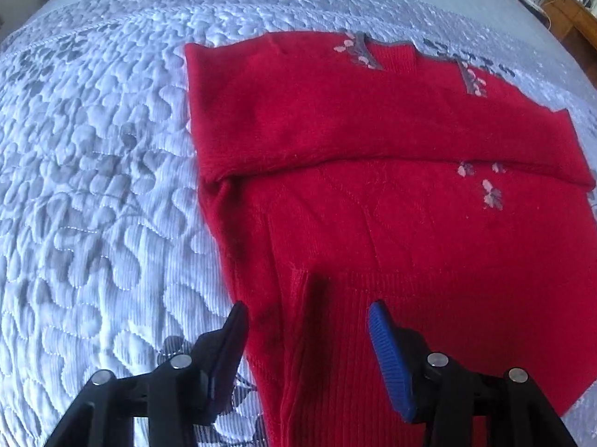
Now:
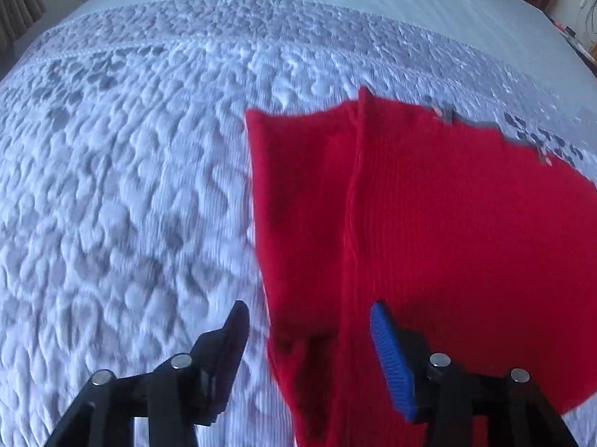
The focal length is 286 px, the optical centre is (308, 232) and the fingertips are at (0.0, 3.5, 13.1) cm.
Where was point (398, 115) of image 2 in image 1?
[311, 39]
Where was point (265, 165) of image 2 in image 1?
[198, 75]
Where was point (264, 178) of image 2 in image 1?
[197, 83]
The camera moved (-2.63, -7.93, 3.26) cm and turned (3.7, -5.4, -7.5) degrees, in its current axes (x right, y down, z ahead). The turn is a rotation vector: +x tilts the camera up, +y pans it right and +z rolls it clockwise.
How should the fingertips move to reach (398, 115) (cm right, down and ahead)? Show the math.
Same point in image 1: (311, 39)
Lens distortion: too large to triangulate
Depth ≈ 22.7 cm
Right of the camera ≈ 7.9 cm
Down from the camera ≈ -10.3 cm
Offset = (right, down, depth) − fingertips = (7.9, -10.3, 22.7) − (0.0, 3.5, 13.1) = (7.9, -13.8, 9.6) cm
Would closing now pinch that exact spot? no
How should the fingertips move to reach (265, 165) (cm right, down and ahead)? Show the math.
Same point in image 1: (198, 75)
Lens distortion: too large to triangulate
Depth ≈ 17.1 cm
Right of the camera ≈ -2.7 cm
Down from the camera ≈ -4.2 cm
Offset = (right, down, depth) − fingertips = (-2.7, -4.2, 17.1) − (0.0, 3.5, 13.1) = (-2.7, -7.7, 4.0) cm
Would closing now pinch that exact spot? no
